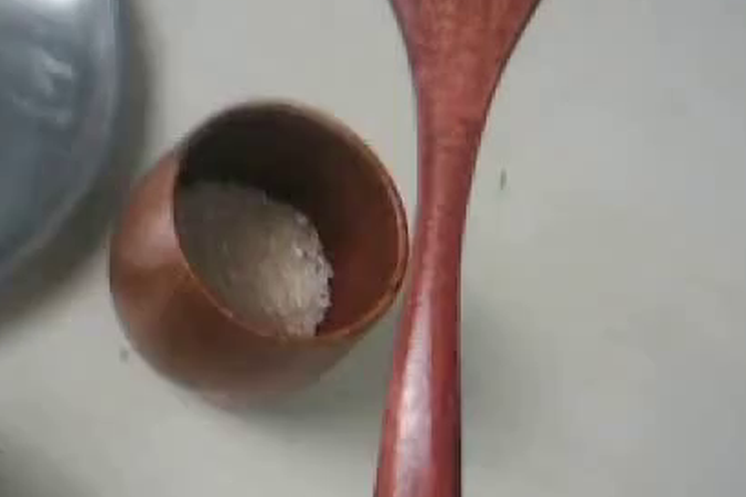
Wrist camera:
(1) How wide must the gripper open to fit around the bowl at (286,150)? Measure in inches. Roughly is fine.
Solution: 3
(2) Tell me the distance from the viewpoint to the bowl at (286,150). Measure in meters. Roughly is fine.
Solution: 0.26
